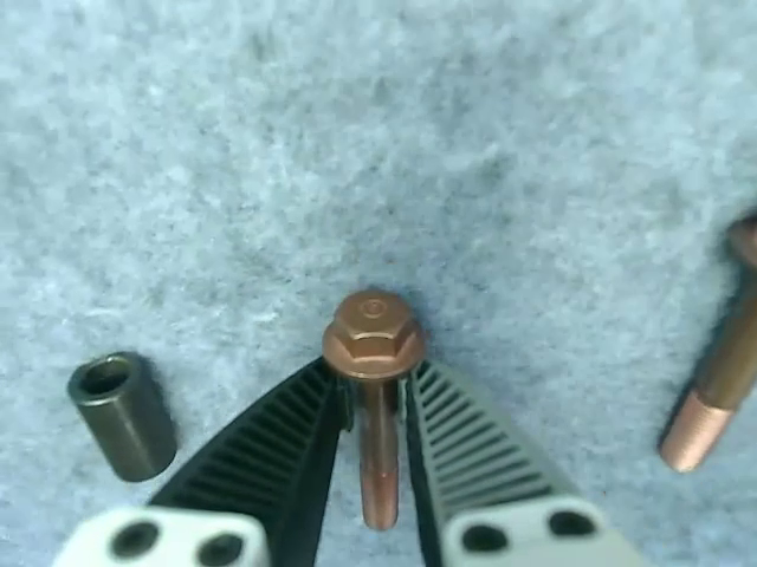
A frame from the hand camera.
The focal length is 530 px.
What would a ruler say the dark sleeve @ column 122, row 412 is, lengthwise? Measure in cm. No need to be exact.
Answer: 4 cm.
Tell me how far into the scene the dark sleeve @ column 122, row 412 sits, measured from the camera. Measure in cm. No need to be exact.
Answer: 13 cm.
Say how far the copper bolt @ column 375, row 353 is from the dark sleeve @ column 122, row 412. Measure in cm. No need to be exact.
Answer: 7 cm.
